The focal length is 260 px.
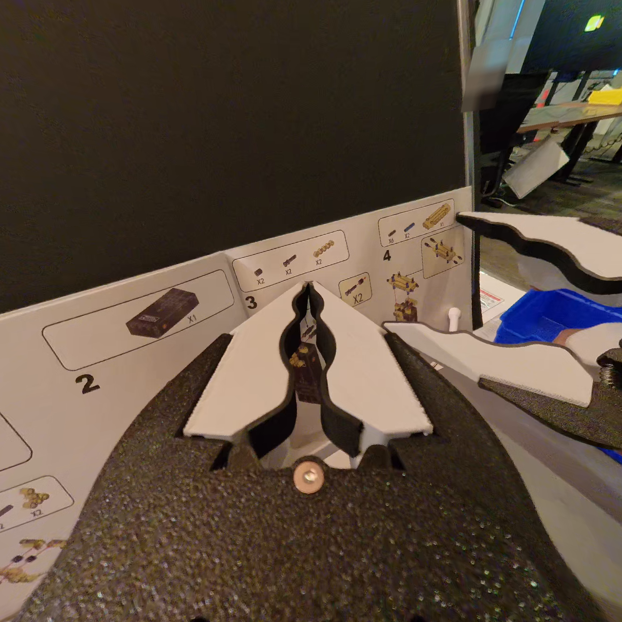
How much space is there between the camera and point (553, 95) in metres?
4.257

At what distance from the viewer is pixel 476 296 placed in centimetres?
22.2

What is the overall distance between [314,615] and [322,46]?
0.186 meters

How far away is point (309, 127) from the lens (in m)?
0.126

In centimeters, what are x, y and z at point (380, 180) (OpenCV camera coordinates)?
(4.0, -7.5, 15.0)

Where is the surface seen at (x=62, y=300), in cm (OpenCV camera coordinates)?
(-9.5, -0.4, 9.9)

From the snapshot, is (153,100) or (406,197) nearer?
(153,100)

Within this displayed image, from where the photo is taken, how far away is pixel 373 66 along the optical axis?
13.4 cm

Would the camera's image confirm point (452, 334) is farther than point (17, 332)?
Yes

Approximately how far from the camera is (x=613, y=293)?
136mm

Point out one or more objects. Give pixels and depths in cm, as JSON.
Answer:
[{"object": "black board", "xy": [218, 118], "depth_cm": 11.0}, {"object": "instruction sheet", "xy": [111, 356], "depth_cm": 11.0}, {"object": "small white pin", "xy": [452, 318], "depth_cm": 20.6}, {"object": "blue bin", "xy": [552, 313], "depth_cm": 43.0}]

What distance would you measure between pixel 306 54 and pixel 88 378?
0.564 feet

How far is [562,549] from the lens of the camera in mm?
232

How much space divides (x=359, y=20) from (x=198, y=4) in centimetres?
7.5

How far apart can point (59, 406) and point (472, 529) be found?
0.479 ft

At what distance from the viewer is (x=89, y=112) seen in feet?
0.306

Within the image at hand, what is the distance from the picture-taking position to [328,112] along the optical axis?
0.129m

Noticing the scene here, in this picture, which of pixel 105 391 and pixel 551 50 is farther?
pixel 551 50
